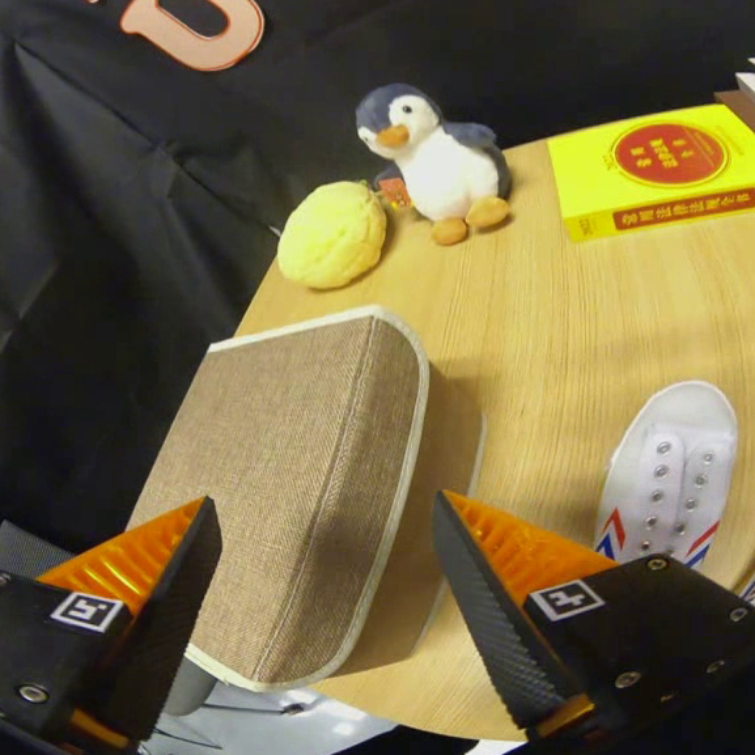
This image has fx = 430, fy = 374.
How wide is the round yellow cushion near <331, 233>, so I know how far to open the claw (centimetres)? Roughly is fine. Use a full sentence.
Measured across, the round yellow cushion near <331, 233> comes to 14 cm.
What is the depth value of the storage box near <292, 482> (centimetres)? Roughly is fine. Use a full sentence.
Along the camera's viewing axis, the storage box near <292, 482> is 21 cm out.
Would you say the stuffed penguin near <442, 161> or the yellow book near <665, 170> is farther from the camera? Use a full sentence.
Out of the stuffed penguin near <442, 161> and the yellow book near <665, 170>, the one further from the camera is the stuffed penguin.
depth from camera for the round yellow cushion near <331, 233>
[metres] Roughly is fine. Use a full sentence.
Seen from the camera, the round yellow cushion near <331, 233> lies at a depth of 0.54 m.
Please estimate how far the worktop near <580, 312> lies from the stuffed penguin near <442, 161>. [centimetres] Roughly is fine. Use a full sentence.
The distance of the worktop near <580, 312> from the stuffed penguin near <442, 161> is about 25 cm.
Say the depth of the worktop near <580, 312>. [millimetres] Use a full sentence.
From where the picture was taken, the worktop near <580, 312> is about 335 mm away.
